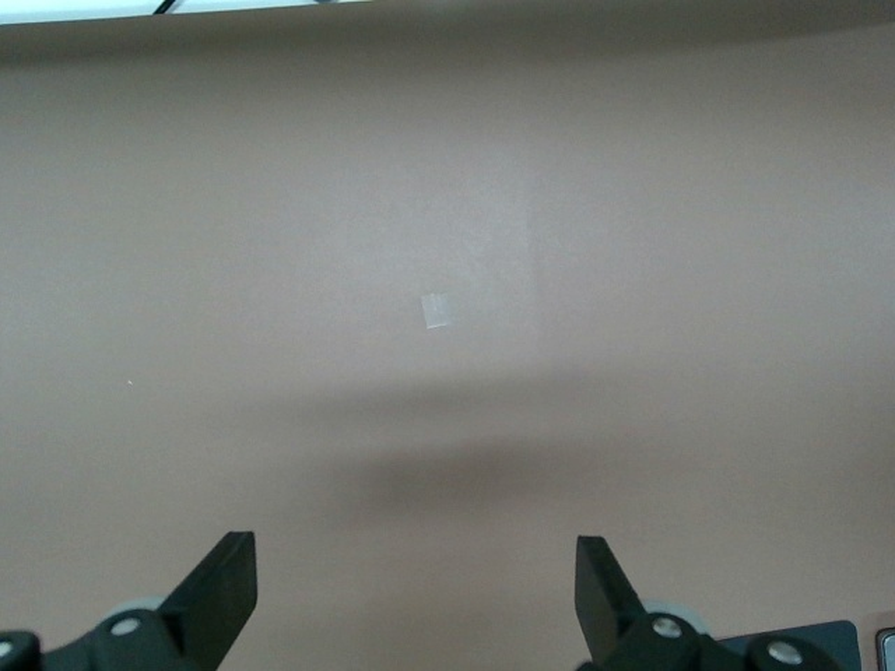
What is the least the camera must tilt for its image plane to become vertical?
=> 87 degrees
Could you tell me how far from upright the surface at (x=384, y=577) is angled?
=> 90 degrees
